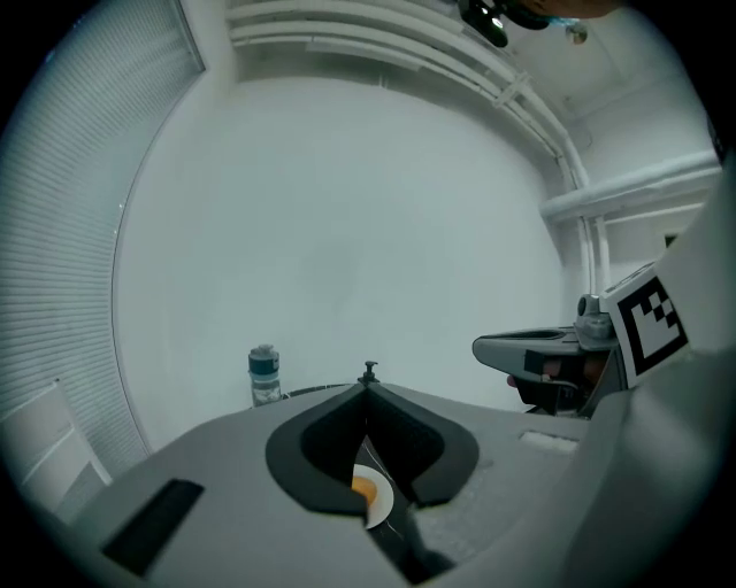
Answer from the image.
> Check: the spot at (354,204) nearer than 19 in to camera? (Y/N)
N
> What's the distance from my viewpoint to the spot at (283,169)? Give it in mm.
688
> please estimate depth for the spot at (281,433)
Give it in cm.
4.9
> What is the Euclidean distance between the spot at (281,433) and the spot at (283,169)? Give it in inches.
39.2
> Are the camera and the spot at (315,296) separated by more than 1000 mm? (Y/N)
N
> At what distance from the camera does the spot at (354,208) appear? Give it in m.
0.777
